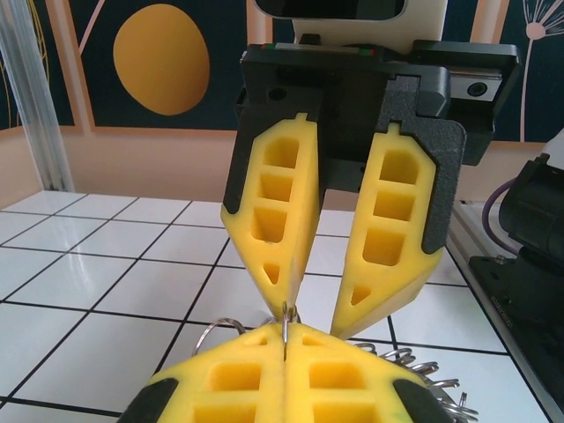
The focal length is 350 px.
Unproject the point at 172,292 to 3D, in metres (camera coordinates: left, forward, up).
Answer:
(0.118, 0.381, -0.086)

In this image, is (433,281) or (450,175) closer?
(450,175)

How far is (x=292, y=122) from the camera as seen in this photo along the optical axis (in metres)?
0.116

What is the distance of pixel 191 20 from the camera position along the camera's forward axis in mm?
577

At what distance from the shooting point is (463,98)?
0.411 ft

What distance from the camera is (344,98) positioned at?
0.127 m

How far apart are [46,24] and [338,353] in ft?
2.554

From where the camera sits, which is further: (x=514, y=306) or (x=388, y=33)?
(x=514, y=306)

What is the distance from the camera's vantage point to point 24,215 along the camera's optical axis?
0.552 m

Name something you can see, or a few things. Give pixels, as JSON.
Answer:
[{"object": "thin wire keyring", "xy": [285, 317]}]

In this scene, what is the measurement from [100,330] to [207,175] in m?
0.400

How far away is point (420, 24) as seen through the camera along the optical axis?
0.114 m

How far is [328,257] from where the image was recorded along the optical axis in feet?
1.476

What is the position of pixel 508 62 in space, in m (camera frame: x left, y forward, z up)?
(-0.076, 0.115, 0.050)

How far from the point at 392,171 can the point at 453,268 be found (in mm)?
373

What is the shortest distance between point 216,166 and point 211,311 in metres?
0.376

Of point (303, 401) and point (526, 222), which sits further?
point (526, 222)

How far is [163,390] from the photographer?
6.1cm
